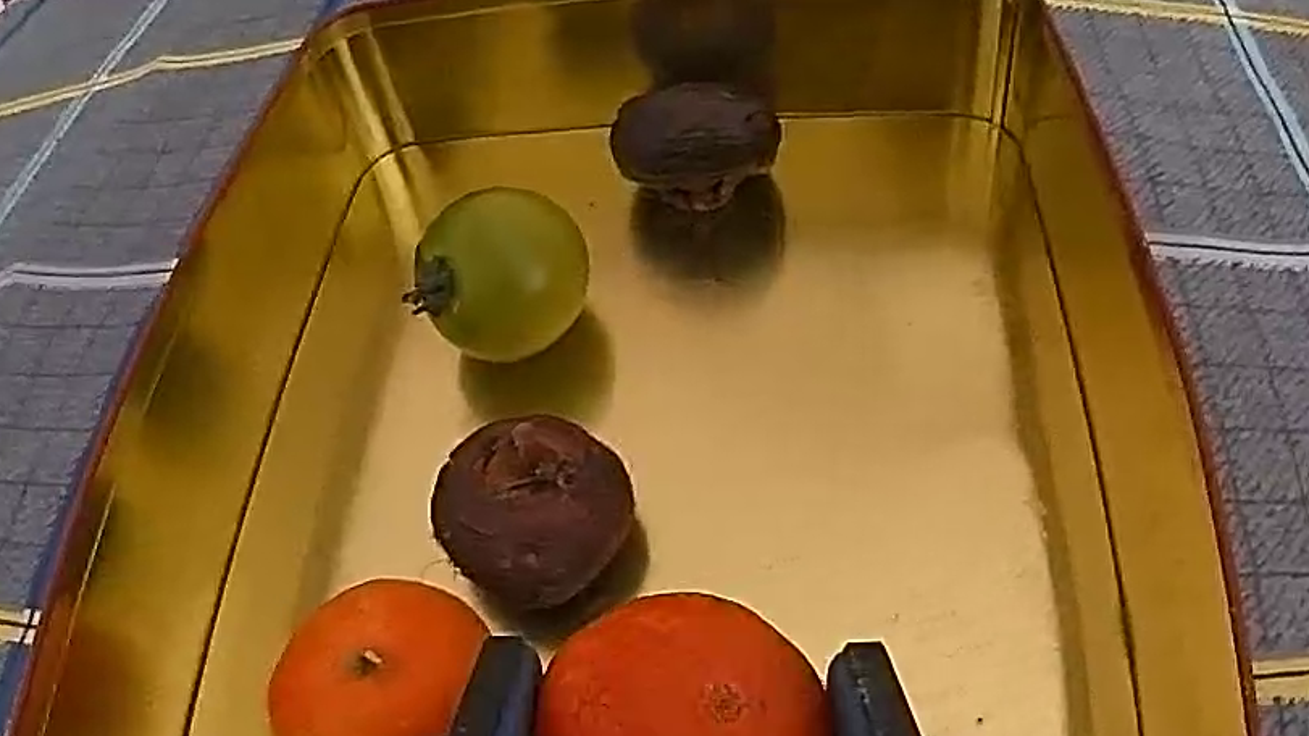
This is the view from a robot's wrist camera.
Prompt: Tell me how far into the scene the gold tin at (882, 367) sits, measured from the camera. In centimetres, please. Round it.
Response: It's roughly 20 centimetres from the lens.

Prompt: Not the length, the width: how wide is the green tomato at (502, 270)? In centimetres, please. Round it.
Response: About 4 centimetres across.

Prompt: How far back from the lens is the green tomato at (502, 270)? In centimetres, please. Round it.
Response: I'd say 19 centimetres.

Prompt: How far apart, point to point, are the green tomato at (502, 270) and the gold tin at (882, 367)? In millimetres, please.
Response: They're about 79 millimetres apart.

